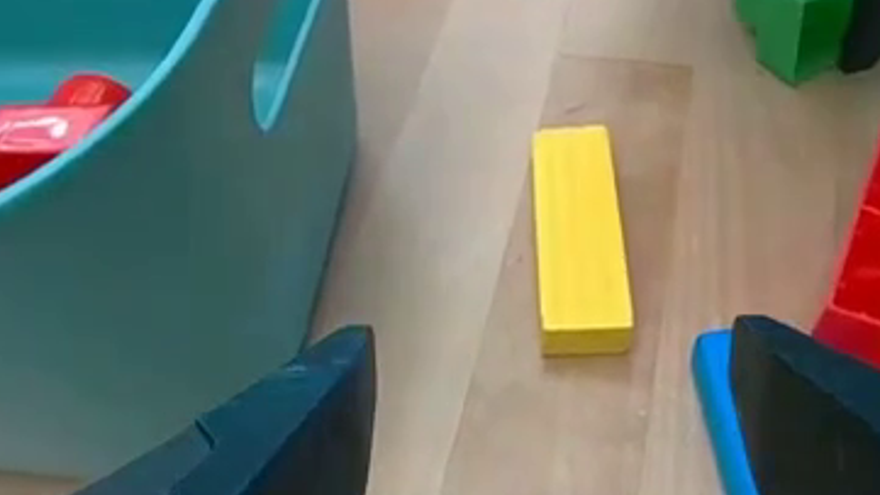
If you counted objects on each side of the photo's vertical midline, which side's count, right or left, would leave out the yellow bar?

left

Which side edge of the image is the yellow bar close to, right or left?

right

